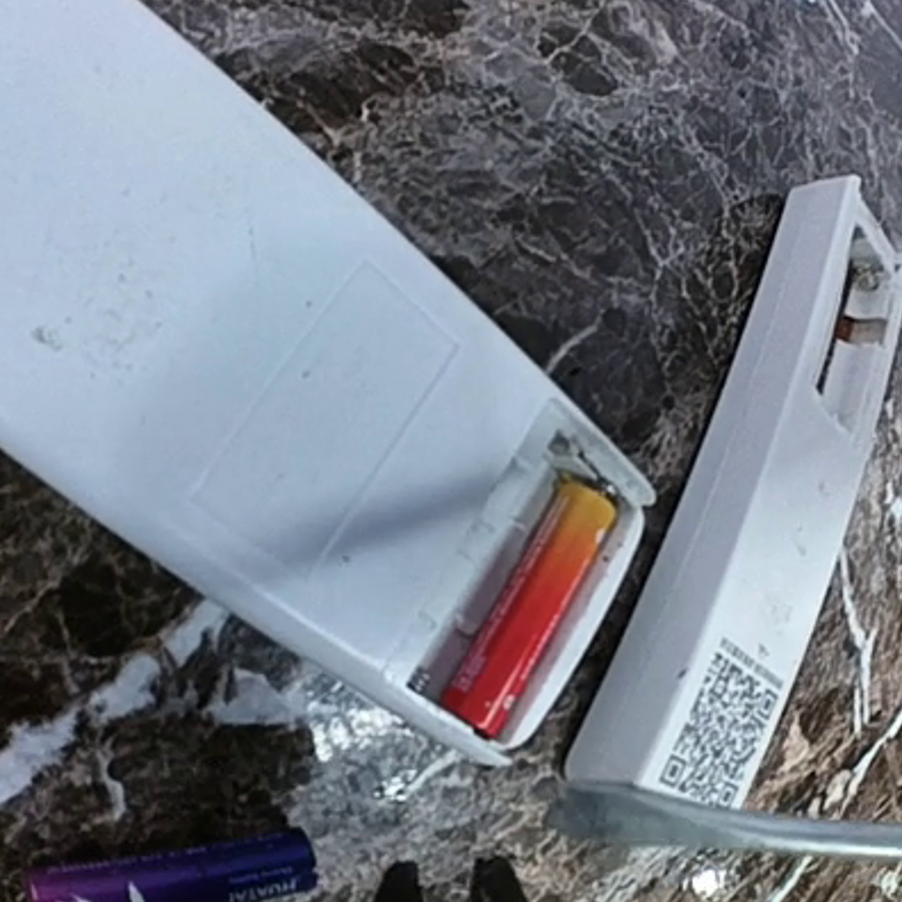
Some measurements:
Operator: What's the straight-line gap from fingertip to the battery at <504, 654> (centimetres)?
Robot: 3.8 cm
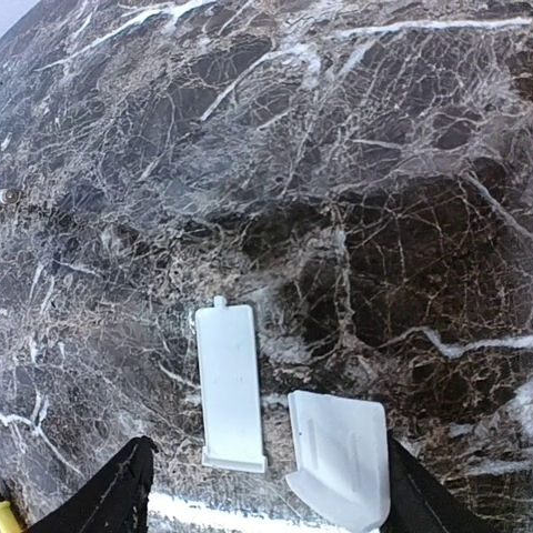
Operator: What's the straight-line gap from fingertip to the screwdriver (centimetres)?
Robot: 23.8 cm
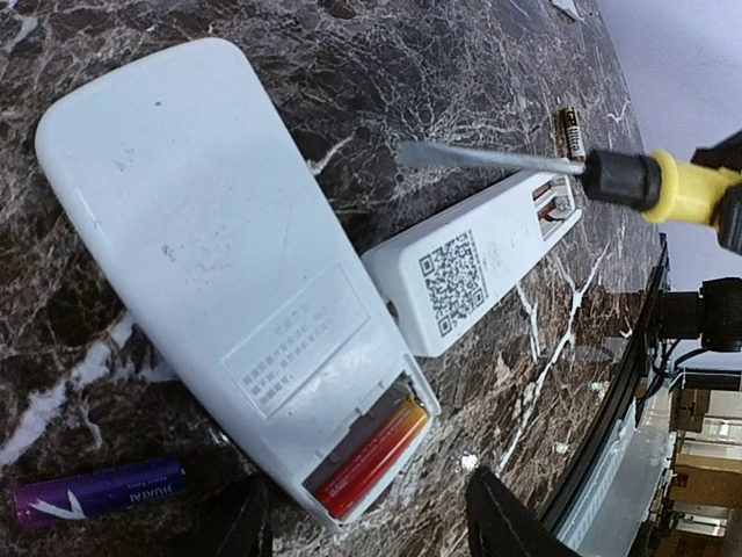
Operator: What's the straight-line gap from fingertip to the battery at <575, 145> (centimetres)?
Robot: 25.5 cm
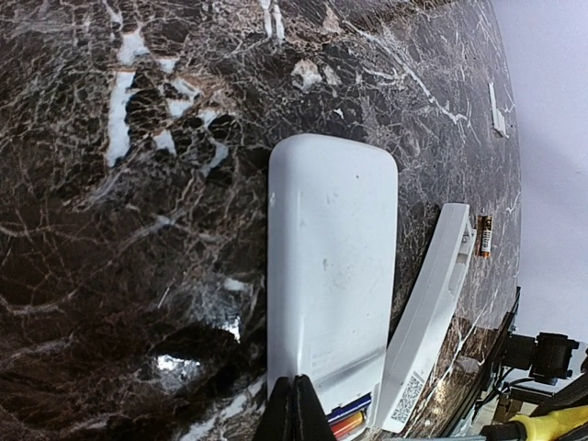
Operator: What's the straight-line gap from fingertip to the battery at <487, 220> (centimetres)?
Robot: 28.4 cm
